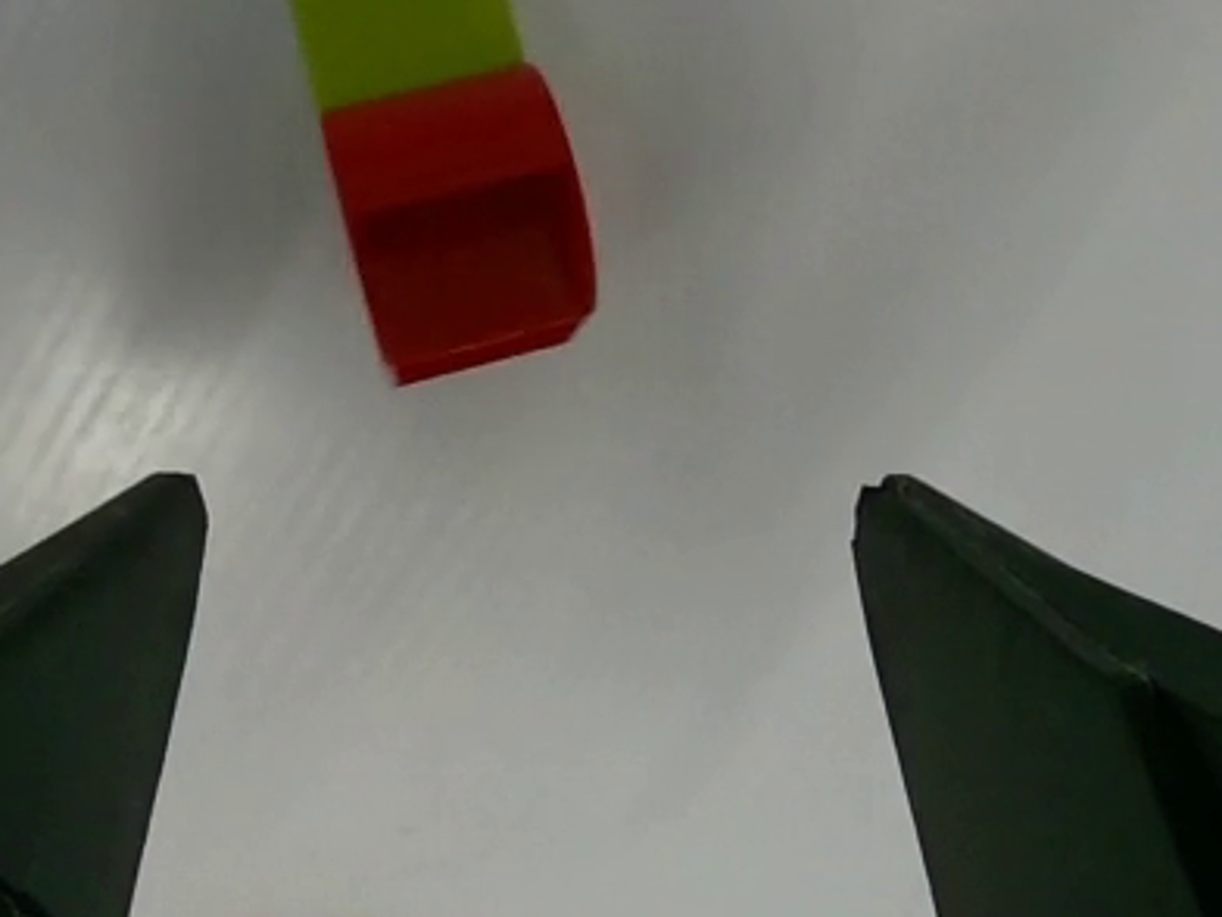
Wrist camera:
From this view, does the red block @ <456, 176> appear wider than 0.021 metres? Yes.
Determine whether the yellow-green brick @ <416, 26> must move left or right to become horizontally centred in the image. Right.
To reach the red block @ <456, 176>, which vertical direction in the picture must the yellow-green brick @ <416, 26> travel? Down.
